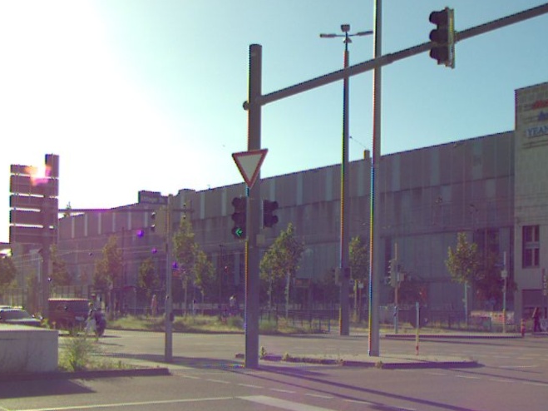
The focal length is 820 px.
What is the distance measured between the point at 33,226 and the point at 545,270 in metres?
49.0

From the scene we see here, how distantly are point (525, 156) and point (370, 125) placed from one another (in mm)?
58803

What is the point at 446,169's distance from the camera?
270 feet

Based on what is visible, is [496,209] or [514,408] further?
[496,209]

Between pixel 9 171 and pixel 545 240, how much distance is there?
176 ft

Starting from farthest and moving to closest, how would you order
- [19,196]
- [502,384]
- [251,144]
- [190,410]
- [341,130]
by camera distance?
[341,130] > [19,196] > [251,144] > [502,384] > [190,410]

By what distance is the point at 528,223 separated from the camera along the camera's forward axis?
75119mm

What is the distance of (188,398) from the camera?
10.3 m

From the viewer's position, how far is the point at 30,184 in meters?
32.6

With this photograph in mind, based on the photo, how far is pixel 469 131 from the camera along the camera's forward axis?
80556mm

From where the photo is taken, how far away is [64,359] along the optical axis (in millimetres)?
13423

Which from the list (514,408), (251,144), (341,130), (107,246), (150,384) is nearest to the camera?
(514,408)

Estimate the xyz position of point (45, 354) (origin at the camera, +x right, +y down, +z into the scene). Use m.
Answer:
(-3.81, 2.36, 13.17)

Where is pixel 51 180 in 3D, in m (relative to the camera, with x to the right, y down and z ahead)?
(-9.02, -0.99, 32.78)

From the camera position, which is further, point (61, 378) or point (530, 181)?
point (530, 181)

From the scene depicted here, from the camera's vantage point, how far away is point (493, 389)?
12601mm

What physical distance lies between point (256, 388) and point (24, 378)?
357cm

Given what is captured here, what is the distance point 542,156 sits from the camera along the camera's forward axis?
74.3 metres

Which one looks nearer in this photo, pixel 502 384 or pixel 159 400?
pixel 159 400

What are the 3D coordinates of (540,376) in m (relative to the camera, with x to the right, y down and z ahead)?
(4.82, 3.00, 15.05)

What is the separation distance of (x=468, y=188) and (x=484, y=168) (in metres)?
2.27

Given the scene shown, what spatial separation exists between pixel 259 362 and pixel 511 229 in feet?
209

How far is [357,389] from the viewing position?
11806 mm
